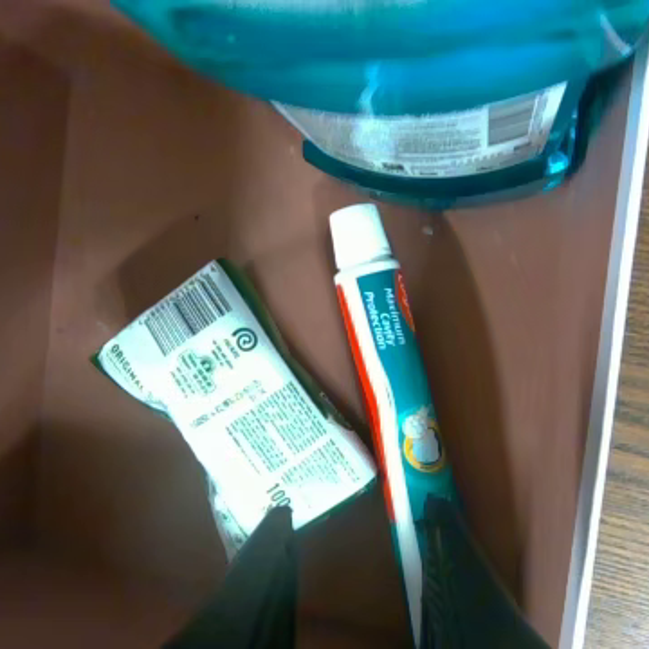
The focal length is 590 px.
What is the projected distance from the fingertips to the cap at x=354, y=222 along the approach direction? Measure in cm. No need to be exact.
11
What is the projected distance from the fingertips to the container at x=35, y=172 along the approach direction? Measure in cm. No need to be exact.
15
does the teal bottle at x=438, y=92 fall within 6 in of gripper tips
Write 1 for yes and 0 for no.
1
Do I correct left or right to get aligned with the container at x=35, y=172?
left
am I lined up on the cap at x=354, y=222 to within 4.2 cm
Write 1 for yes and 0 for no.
1
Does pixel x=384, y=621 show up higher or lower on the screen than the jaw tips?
lower
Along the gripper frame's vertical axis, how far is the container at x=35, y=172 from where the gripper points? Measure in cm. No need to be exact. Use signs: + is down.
-3
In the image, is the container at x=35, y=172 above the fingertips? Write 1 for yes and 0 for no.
1
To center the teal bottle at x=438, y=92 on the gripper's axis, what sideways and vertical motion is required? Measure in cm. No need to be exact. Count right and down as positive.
2, -7
